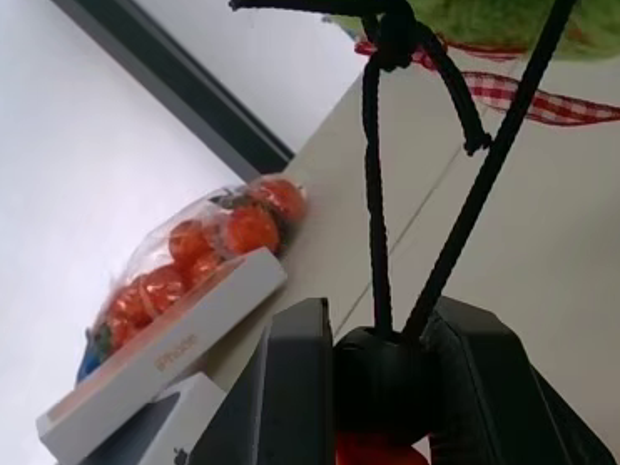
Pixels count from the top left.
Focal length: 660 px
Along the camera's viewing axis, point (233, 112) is 99 cm out.
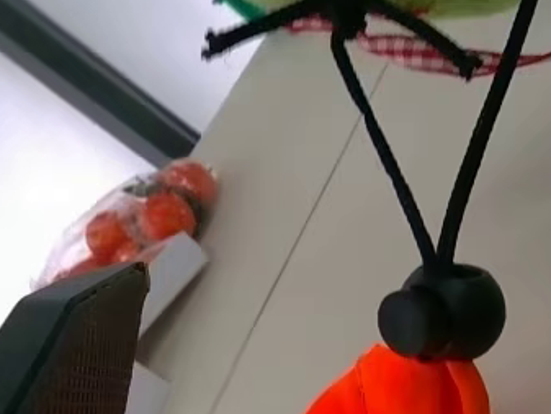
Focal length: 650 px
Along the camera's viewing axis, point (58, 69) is 93 cm out.
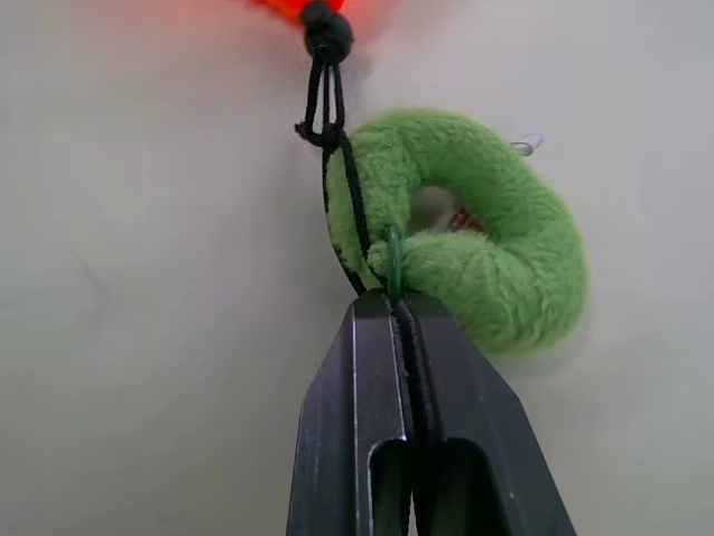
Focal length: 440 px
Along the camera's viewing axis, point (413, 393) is 7 cm out.
